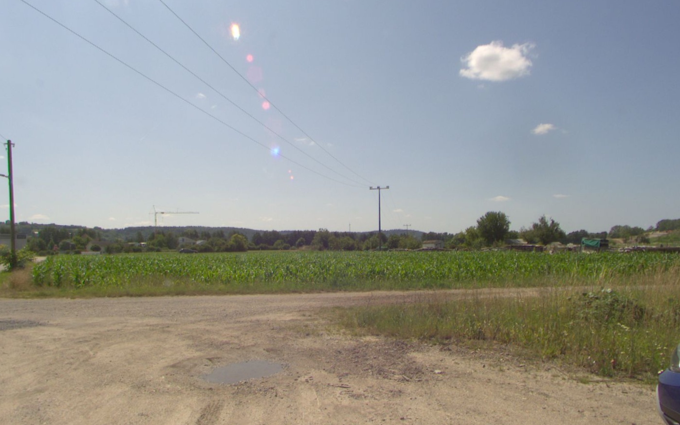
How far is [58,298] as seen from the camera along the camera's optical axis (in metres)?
13.9

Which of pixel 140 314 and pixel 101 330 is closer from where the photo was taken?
pixel 101 330

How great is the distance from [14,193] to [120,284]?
18.8 meters

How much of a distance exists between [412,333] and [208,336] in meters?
3.49

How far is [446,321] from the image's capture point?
8617 mm

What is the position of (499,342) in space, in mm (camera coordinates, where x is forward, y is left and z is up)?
(7089, -2352, -1858)

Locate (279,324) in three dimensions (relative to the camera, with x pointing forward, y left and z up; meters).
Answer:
(9.36, 1.22, -2.16)

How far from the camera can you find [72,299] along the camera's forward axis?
1362 centimetres

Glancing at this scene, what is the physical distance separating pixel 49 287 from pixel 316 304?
12.0 m

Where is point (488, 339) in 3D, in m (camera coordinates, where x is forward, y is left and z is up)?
(7.33, -2.28, -1.87)

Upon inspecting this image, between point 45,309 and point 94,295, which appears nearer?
point 45,309

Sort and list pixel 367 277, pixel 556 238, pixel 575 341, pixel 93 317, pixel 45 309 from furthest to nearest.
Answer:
pixel 556 238 → pixel 367 277 → pixel 45 309 → pixel 93 317 → pixel 575 341

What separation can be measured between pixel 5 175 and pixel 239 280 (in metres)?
22.6

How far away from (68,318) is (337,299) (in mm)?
6825

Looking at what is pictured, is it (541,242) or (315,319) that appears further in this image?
(541,242)

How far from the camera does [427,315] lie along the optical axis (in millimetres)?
8523

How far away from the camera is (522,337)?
6.73m

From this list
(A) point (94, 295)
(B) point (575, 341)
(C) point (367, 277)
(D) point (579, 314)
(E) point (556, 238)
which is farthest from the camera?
(E) point (556, 238)

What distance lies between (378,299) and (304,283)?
3.61 metres

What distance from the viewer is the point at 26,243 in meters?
30.7

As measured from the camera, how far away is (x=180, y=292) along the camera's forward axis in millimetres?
14569

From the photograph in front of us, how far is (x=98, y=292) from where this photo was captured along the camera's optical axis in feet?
47.5

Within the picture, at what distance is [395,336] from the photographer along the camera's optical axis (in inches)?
315
